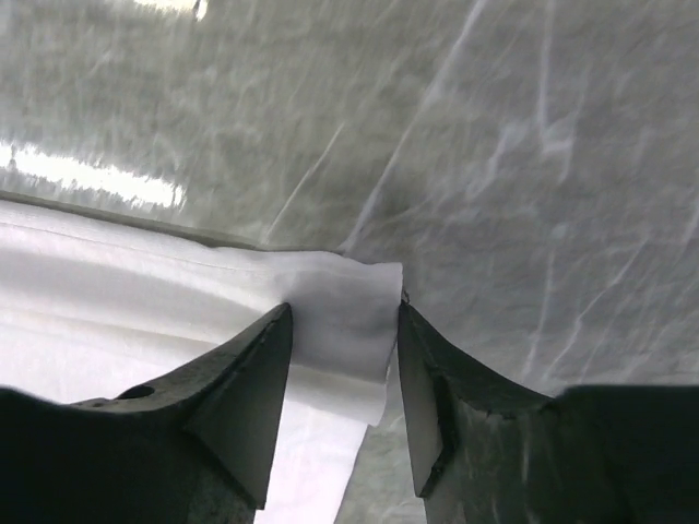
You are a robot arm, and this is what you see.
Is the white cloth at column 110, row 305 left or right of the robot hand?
It's left for the white cloth at column 110, row 305.
